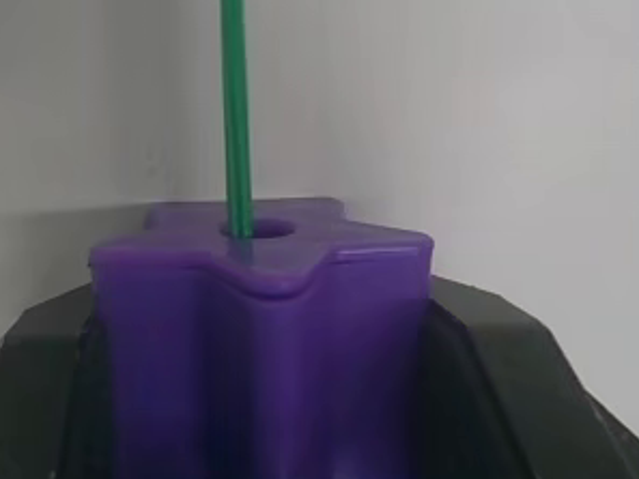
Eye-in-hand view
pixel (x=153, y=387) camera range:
3 in
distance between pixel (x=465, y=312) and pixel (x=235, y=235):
1 in
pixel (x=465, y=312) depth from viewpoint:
3 in
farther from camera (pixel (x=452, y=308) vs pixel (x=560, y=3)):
pixel (x=560, y=3)
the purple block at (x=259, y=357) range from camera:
3 in
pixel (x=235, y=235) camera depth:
4 in
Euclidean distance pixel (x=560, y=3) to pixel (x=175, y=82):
2 in
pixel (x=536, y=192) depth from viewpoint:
4 in
